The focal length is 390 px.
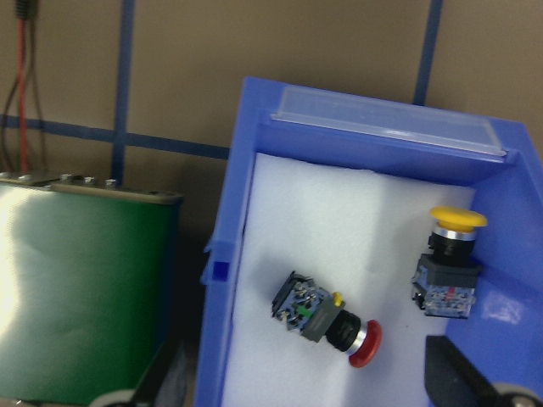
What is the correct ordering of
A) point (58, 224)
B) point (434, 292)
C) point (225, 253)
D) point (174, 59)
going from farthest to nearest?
1. point (174, 59)
2. point (434, 292)
3. point (58, 224)
4. point (225, 253)

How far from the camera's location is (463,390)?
114 mm

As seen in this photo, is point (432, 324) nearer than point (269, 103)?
No

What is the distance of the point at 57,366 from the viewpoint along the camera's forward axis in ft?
0.882

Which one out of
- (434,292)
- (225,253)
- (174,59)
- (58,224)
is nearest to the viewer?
(225,253)

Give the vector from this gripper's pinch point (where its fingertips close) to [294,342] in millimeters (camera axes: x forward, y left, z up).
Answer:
(153, -5, -52)

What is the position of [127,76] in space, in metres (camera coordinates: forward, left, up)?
(0.311, 0.115, 0.100)

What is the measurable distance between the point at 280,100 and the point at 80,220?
0.152 m

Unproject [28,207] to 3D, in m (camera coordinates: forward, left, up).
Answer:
(0.253, 0.157, -0.002)

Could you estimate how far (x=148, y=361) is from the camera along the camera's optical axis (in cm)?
27.1

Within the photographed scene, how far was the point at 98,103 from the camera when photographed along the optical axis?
0.314m

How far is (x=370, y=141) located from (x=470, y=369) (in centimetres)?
16.9

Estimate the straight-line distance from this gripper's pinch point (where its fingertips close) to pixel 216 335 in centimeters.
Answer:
5.6

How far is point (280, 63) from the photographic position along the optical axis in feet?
1.030

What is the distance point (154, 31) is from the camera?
30.7 cm

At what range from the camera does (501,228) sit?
27.1 centimetres

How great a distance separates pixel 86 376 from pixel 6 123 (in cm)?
20.7

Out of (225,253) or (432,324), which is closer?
(225,253)

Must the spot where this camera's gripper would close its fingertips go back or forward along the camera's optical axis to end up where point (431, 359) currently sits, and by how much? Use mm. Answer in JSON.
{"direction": "back", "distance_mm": 21}

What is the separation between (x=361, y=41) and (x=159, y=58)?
0.160m

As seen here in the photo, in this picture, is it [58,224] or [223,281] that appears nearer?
[223,281]

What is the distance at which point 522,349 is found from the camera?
23.7 centimetres

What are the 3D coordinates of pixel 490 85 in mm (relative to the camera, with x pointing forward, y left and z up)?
(322, -178, 97)

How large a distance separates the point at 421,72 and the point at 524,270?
16.9 cm

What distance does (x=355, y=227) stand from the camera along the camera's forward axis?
302 millimetres

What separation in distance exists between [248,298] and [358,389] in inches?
4.70

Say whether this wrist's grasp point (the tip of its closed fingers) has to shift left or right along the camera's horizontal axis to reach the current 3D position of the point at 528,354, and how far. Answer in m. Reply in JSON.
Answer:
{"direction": "right", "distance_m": 0.139}
